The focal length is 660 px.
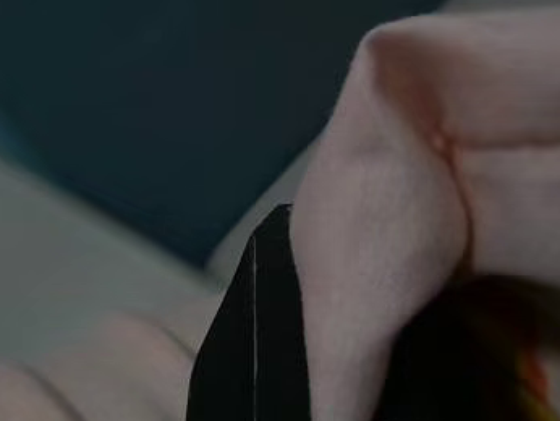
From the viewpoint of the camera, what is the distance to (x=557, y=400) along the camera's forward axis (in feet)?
0.251

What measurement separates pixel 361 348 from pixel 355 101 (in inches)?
0.95

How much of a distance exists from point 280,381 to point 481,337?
0.99 inches

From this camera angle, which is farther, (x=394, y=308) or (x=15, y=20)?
(x=15, y=20)

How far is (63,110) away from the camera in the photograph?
0.904m

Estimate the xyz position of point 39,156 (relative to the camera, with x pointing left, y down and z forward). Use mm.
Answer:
(341, -77, 917)

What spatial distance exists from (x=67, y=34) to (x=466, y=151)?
0.901 metres

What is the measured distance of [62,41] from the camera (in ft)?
2.879

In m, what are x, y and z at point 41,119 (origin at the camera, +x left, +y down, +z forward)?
(0.333, -0.127, 0.896)

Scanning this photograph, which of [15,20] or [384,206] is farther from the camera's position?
[15,20]

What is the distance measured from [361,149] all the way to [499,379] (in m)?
0.032

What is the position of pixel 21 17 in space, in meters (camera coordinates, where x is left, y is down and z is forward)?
(0.347, -0.259, 0.849)

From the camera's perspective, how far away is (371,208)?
0.212 ft

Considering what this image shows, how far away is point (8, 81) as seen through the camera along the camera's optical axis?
2.841 feet

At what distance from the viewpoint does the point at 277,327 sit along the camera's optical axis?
72 mm

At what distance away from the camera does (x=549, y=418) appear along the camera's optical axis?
77 millimetres

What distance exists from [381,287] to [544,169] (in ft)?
0.065

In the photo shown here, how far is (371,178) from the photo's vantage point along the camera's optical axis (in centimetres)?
6.5

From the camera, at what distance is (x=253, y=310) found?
0.074 metres

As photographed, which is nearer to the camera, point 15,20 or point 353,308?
point 353,308
